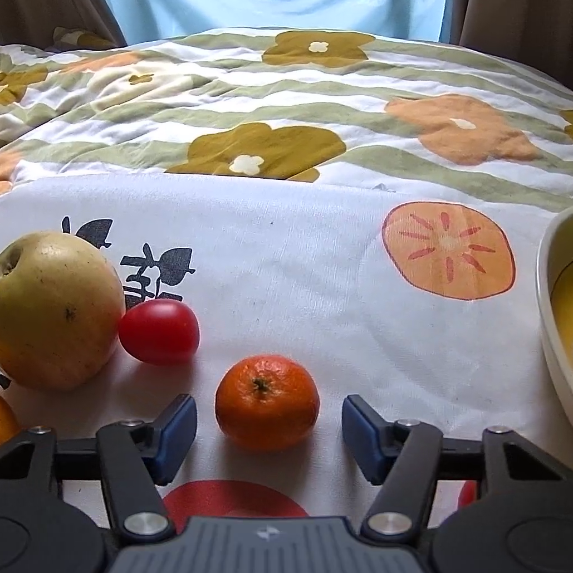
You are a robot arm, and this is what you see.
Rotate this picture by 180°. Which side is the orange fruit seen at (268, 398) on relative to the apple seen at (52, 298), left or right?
left
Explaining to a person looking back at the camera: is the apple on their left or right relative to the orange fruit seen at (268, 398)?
right
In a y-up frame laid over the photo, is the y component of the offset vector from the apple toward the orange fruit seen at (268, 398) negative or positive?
negative
